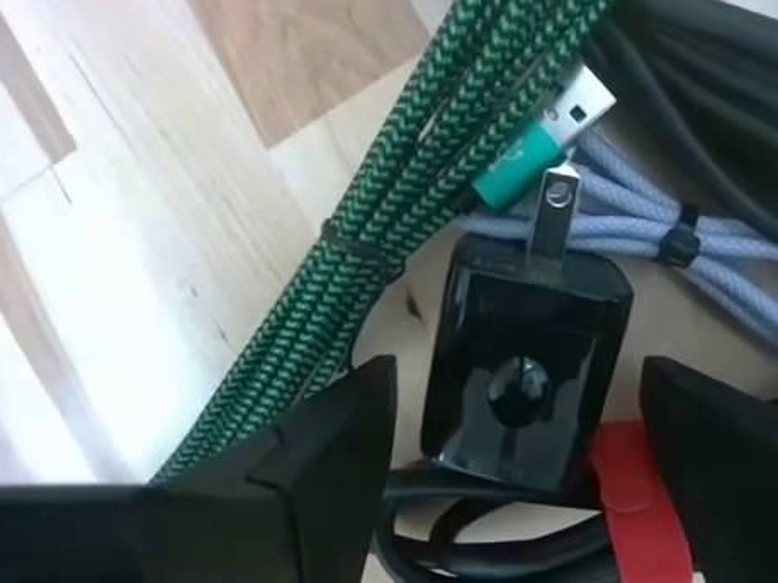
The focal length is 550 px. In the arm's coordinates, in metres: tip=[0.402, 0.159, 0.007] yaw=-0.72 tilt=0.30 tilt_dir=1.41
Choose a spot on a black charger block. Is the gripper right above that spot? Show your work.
Black charger block: at (522, 371)
Spot straight below the gripper: (522, 375)
Gap right in the image ≈ 0.000 m
Gap up in the image ≈ 0.004 m
Image right, in the arm's axes = (cos(yaw), sin(yaw)) = (cos(-0.72), sin(-0.72)) = (0.752, -0.659)
Image up, in the arm's axes = (-sin(yaw), cos(yaw)) = (0.659, 0.752)
Move = gap right * image right + gap up * image up = 0.000 * (0.752, -0.659) + 0.004 * (0.659, 0.752) = (0.003, 0.003) m
Goal = tip + move = (0.402, 0.159) + (0.003, 0.003) = (0.405, 0.162) m
Distance to move = sqrt(0.003^2 + 0.003^2) = 0.004 m
Lined up (within 0.02 m)? 0.004 < 0.02, so yes
